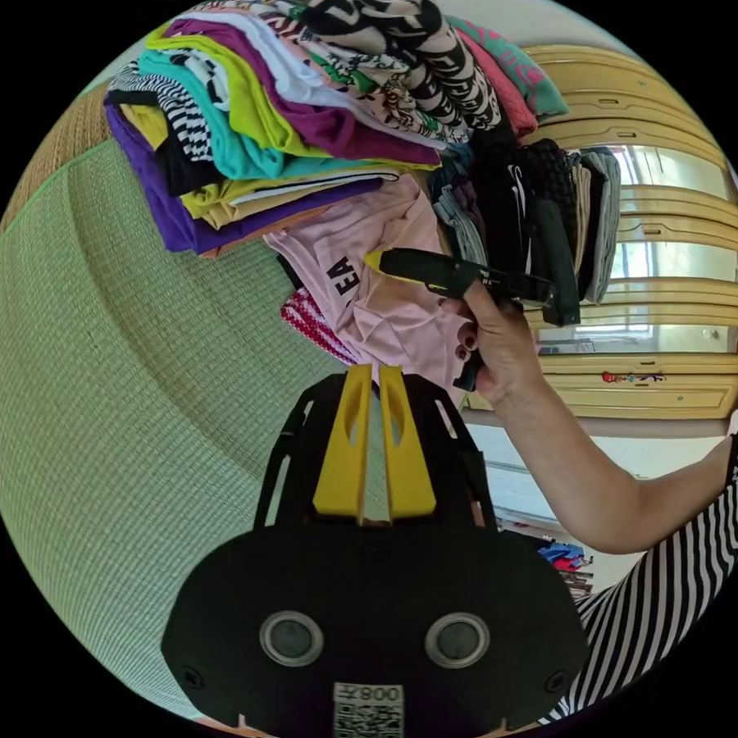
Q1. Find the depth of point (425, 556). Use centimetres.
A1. It's 4.3 cm away.

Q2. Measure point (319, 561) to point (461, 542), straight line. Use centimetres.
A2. Around 3.5 cm, point to point.

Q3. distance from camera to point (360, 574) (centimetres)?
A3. 4.0 cm, roughly.

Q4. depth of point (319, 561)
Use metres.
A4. It's about 0.043 m away.

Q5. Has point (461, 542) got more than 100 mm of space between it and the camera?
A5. No

